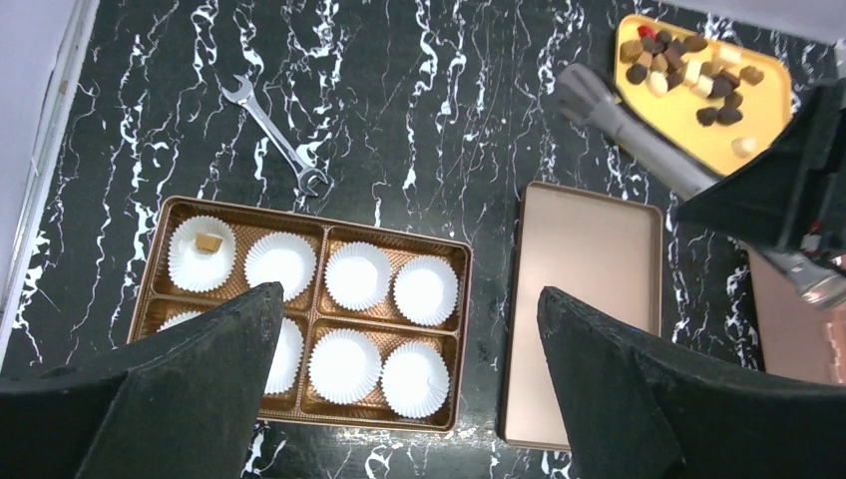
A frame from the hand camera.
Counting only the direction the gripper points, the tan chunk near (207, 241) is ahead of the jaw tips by 8.1 inches.
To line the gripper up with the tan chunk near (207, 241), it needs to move 8.5 inches left.
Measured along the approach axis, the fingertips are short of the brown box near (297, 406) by 2.5 inches.
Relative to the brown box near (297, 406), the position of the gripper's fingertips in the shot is higher.
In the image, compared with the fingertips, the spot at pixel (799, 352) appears lower.
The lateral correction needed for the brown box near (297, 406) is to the left.
